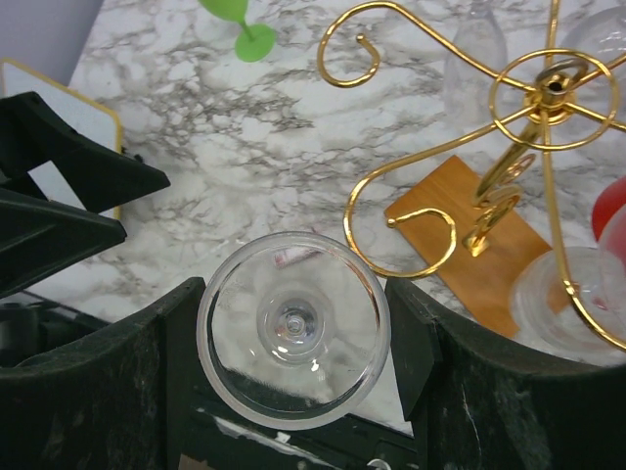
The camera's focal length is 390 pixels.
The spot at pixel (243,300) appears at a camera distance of 5.5 inches.
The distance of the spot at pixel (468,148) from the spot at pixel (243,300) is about 18.3 inches.
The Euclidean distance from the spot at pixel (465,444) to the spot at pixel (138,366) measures 2.9 inches.
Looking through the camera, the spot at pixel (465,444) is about 3.0 inches away.
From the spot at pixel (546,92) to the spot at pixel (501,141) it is 14.1 inches.
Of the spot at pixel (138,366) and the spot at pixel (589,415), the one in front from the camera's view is the spot at pixel (589,415).
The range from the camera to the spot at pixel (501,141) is 19.9 inches.
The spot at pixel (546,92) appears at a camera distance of 7.1 inches.
